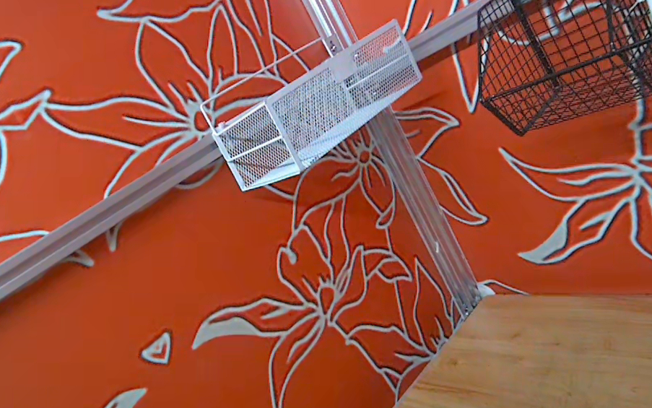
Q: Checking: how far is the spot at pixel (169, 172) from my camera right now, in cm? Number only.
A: 58.8
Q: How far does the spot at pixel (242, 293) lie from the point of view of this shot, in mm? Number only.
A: 651
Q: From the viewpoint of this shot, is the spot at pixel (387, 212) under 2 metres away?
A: Yes
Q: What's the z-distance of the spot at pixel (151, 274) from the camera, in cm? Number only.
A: 57.7
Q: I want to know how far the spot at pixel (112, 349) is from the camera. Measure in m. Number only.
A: 0.536
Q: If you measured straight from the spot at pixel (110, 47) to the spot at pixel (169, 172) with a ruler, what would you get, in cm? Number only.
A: 16.8
